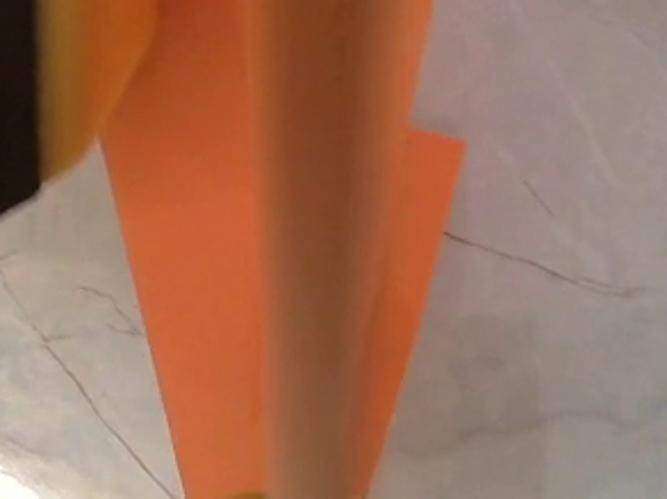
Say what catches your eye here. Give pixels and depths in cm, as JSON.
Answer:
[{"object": "orange paper", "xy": [208, 226], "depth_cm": 13.4}]

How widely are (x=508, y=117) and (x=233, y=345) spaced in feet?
0.17

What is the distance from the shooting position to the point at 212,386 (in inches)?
5.35

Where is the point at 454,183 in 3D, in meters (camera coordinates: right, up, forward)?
(0.018, 0.010, 0.132)

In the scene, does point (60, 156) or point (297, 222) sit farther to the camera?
point (297, 222)

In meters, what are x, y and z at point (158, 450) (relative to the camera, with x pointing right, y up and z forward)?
(-0.027, -0.030, 0.136)

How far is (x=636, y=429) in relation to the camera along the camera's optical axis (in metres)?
0.13

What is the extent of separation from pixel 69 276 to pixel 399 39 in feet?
0.20

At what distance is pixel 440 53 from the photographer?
131 mm

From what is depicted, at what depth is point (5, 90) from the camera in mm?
66

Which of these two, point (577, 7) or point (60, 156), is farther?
point (577, 7)

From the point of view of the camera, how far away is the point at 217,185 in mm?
133

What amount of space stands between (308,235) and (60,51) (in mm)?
69

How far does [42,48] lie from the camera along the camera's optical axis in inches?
2.65

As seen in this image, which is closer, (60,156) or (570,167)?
(60,156)

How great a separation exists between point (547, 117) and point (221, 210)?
0.163 feet

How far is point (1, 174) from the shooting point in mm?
68

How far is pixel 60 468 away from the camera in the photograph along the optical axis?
0.14 meters
